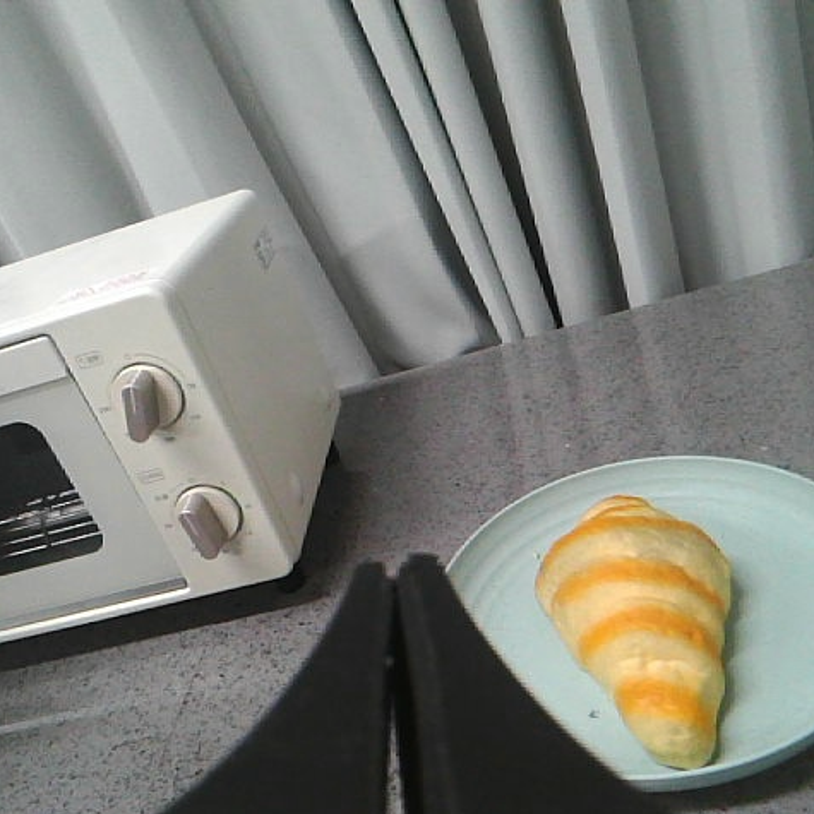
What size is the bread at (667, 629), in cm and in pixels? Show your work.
Real size: about 9.4 cm
Edge pixels: (583, 518), (721, 700)
Size in pixels = sqrt((721 - 583)^2 + (700 - 518)^2) = 228 px
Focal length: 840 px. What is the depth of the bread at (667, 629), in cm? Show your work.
Distance from the camera = focal length * real size / size in pixels = 840 * 9.4 / 228 = 34.6 cm
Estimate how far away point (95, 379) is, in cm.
41.7
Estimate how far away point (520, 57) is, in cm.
64.6
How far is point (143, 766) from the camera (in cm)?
41.2
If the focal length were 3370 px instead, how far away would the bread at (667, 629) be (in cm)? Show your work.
Distance from the camera = focal length * real size / size in pixels = 3370 * 9.4 / 228 = 138.9 cm
